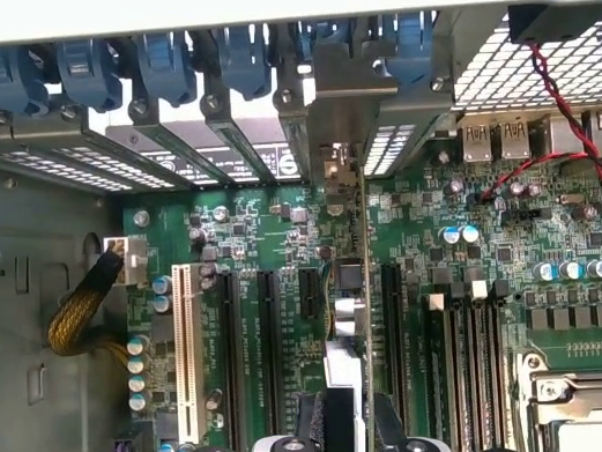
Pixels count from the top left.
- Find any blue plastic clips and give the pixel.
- [161, 65]
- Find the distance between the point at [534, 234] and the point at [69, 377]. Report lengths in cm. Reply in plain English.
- My estimate is 22.7 cm.
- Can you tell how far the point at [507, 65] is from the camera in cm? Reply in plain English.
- 15.0 cm or so.
